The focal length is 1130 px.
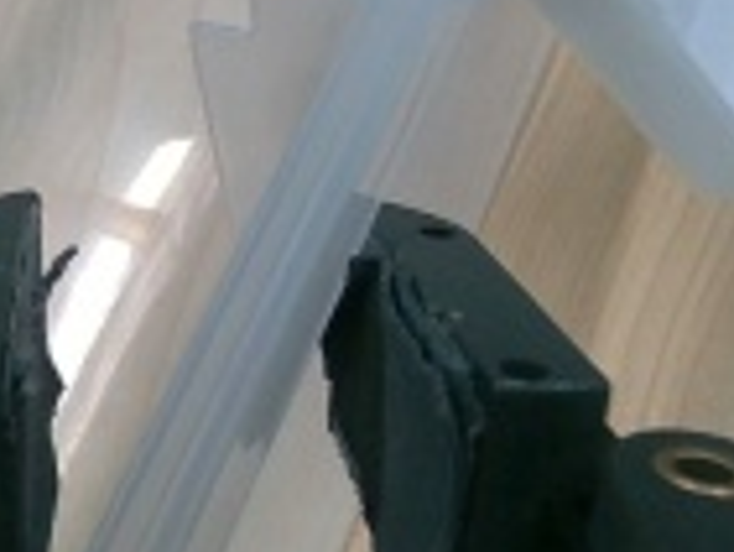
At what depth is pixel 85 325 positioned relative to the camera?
196 millimetres

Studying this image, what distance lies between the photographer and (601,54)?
134 millimetres

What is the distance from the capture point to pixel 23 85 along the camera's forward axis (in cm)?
22.7

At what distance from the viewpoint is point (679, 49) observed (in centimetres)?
13.2

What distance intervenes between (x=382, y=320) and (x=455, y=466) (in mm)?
18

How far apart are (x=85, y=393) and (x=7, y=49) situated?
0.086m

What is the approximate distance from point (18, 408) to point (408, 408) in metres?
0.030

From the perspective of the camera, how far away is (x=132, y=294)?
199mm

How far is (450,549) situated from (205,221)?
5.24 inches

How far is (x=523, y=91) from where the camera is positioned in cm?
22.4

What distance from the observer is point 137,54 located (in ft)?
0.758

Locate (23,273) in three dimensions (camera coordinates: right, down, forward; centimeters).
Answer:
(-3.0, 0.0, 9.5)

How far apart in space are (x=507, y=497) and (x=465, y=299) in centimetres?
1.7

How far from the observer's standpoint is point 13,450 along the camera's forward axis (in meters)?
0.078

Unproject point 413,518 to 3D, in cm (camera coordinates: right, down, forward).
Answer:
(0.3, 1.9, 8.9)

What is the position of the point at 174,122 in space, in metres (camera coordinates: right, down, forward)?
(-0.038, -0.030, 0.221)

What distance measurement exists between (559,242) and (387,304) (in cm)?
11.4

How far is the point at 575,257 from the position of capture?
7.99 inches
